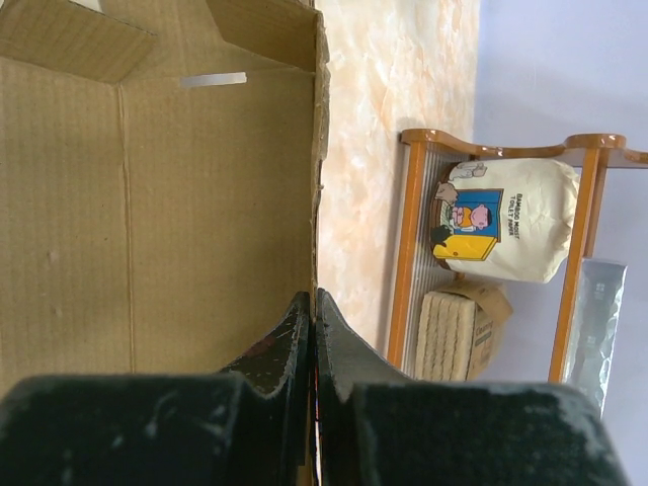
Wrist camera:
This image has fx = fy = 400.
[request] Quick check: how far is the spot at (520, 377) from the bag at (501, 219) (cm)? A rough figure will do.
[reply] I'd say 29 centimeters.
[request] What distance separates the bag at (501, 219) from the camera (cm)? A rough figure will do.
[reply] Around 37 centimeters.
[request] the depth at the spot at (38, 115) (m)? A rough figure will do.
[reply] Looks like 0.15 meters.
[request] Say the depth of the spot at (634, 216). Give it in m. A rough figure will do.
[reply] It's about 0.47 meters away.
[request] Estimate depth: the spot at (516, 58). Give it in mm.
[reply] The spot at (516, 58) sits about 506 millimeters away.
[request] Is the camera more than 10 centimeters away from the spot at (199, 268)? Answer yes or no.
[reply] Yes
